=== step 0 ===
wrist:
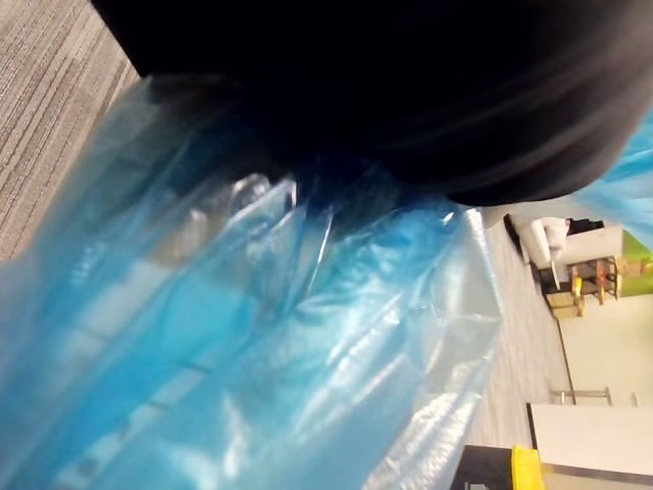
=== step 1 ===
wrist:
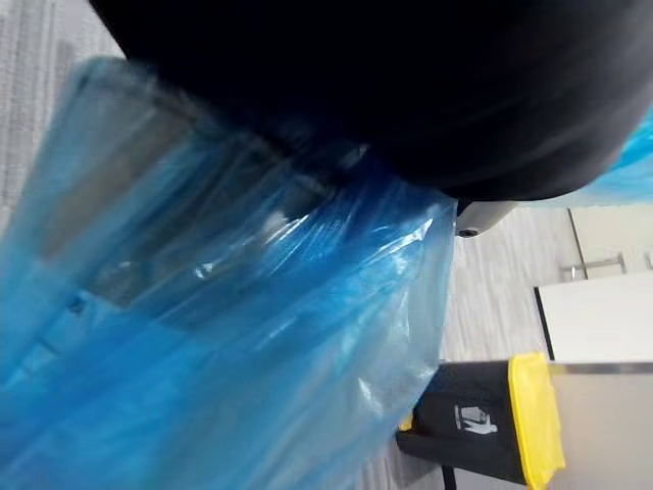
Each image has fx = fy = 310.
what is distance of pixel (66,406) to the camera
10.3 centimeters
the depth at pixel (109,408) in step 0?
9.0 centimeters
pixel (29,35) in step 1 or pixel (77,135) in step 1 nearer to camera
pixel (77,135) in step 1
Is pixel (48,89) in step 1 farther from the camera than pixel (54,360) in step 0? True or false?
true
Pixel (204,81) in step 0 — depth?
8.9 centimeters
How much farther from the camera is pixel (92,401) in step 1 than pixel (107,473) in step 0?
2.5 centimeters
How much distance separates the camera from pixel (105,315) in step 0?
9.9 centimeters
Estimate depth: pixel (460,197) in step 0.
7.7 centimeters
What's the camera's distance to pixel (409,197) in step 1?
9.8 centimeters
